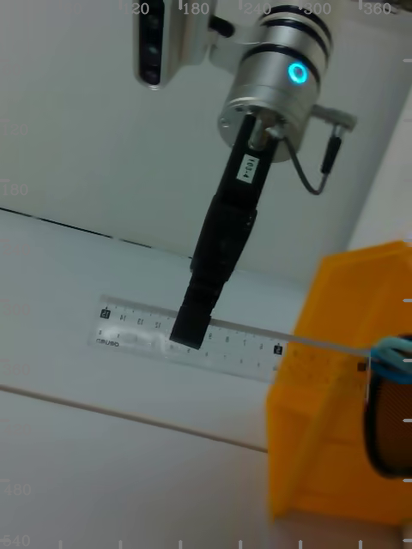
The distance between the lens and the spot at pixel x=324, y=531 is 444mm.
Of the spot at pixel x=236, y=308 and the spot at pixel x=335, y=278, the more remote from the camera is the spot at pixel x=236, y=308.
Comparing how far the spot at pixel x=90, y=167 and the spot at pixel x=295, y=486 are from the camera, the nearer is the spot at pixel x=295, y=486.
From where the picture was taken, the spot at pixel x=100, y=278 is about 711mm away.
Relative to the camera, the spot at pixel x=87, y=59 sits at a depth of 731mm.
